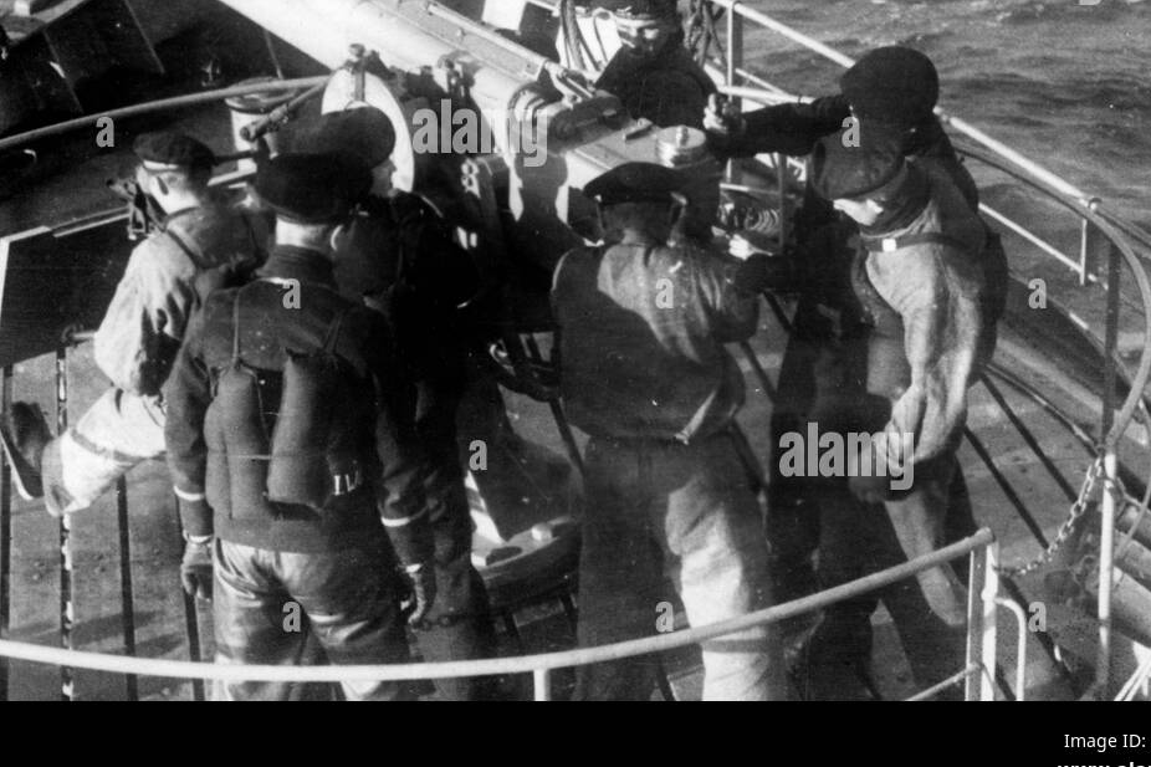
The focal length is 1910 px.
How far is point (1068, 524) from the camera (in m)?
5.543
